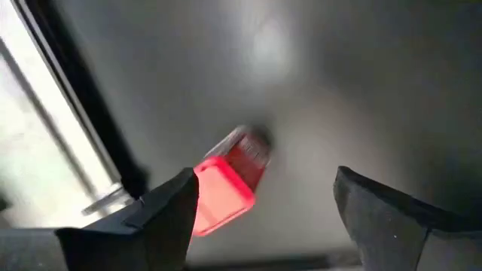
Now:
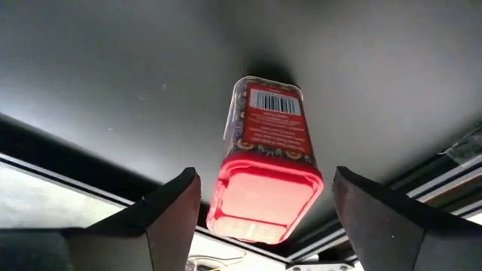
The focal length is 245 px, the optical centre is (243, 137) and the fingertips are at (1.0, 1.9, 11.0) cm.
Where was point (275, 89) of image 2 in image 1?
[259, 144]
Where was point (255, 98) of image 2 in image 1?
[245, 141]
